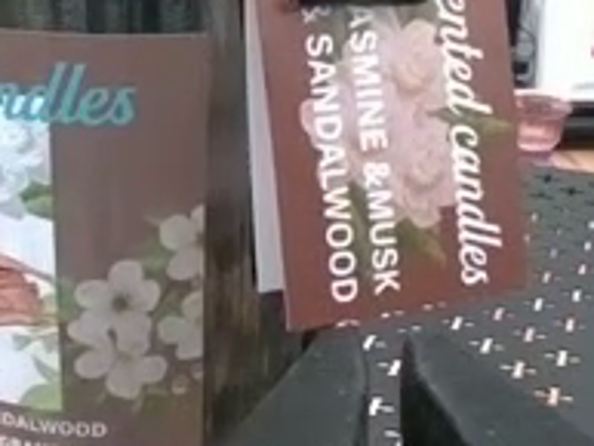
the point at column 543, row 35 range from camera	0.86 m.
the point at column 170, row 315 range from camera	0.14 m.
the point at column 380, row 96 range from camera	0.13 m.
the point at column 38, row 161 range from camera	0.13 m.
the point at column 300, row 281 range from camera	0.13 m.
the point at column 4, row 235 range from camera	0.14 m.
